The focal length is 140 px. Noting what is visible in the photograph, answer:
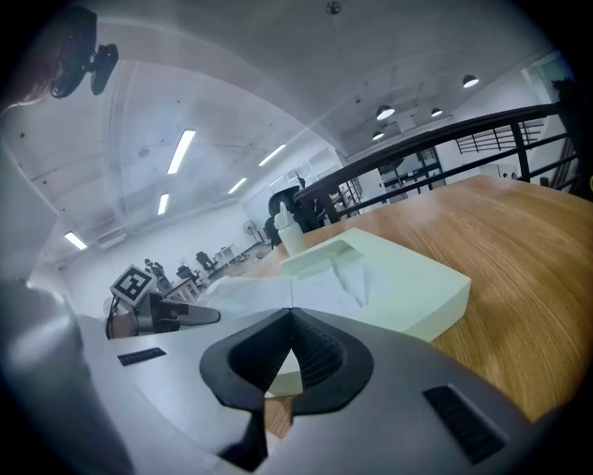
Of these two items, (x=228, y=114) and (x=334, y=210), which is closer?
(x=334, y=210)

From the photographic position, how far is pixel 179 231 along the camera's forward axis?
4346 mm

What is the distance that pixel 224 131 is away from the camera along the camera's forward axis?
278.4cm

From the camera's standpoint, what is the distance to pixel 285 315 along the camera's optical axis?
3.67 inches

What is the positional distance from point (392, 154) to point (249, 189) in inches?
233.99

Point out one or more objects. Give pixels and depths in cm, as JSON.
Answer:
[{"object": "folder", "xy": [402, 283], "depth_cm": 13.4}]

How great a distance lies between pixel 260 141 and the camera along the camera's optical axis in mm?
3796

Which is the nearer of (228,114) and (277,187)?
(228,114)

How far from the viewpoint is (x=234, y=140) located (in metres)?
3.241

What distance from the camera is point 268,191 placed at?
18.061ft

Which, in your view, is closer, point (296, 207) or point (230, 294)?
point (230, 294)

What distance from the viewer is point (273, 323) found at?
0.271 ft

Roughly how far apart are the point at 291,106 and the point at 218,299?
7.519 ft

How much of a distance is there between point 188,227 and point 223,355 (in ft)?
19.972

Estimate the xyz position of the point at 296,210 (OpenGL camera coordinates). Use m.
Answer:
(-0.004, 0.204, -1.072)

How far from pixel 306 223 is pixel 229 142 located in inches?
146.95

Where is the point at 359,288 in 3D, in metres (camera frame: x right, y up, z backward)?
(0.112, -0.090, -0.231)

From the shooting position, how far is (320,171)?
486.5cm
